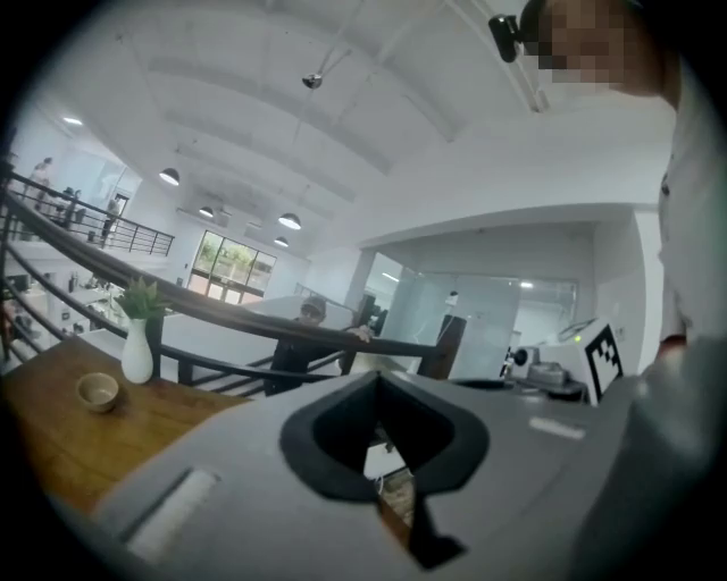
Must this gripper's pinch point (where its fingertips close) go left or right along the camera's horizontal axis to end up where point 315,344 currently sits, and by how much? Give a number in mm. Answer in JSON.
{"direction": "left", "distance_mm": 262}

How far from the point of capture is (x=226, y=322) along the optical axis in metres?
0.480

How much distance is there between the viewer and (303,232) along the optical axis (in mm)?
6551

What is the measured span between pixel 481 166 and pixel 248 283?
7.560 m

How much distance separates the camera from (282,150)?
3004mm

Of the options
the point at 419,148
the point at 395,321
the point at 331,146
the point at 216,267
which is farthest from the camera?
the point at 216,267

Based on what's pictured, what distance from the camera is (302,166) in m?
3.451

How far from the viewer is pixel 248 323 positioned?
521mm

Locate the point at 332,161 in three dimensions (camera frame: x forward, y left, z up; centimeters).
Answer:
(320.0, 94.5, 272.4)

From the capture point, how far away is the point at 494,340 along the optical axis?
2608 millimetres

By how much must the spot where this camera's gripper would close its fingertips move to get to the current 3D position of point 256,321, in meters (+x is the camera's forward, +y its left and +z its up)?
(0.430, 0.438, -0.075)

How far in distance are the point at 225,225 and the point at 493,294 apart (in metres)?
8.658

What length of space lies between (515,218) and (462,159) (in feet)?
3.414

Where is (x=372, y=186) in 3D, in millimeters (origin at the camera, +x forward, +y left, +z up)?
(3531, 81, 2241)

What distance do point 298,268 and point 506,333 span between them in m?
6.985

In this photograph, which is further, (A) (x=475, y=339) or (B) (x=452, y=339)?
(A) (x=475, y=339)

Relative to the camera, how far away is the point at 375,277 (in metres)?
4.406

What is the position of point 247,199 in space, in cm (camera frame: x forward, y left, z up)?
(518.8, 486.0, 330.8)

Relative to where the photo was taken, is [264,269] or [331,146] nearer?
[331,146]

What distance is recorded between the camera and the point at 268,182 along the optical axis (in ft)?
13.722

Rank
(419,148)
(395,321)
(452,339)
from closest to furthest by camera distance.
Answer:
(452,339)
(419,148)
(395,321)

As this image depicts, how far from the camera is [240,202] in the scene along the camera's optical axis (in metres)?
5.223

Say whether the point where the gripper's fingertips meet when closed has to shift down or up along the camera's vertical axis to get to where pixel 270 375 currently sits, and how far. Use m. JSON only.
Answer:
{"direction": "down", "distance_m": 0.306}

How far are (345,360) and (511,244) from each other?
321.6 cm

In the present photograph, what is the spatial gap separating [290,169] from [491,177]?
14.232ft

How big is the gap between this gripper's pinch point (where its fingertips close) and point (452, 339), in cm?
136.7

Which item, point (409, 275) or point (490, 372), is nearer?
point (490, 372)
